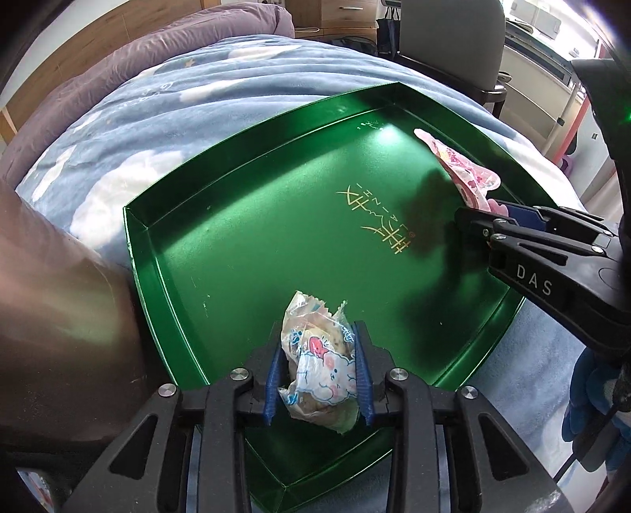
The surface at column 157, row 304 or the surface at column 377, row 206, which one's closer?
=> the surface at column 157, row 304
Tell me the distance from the viewpoint to the surface at column 457, row 379. (in cm)
=> 9.5 cm
Where along the depth axis is the surface at column 367, row 79, counting from the camera? (in cm)
=> 24.4 cm
Between the surface at column 377, row 206 and the surface at column 116, row 279, what's the distance? (in cm)
=> 18.2 cm
how far is it the surface at column 367, row 79 to the surface at column 245, row 384
(in cm)
=> 34.7 cm
Distance from the surface at column 157, row 304 to the surface at column 457, row 379? (in cm)
=> 17.1 cm
From this vantage point, how far off is the surface at column 116, row 279? (in cm)
=> 11.2 cm
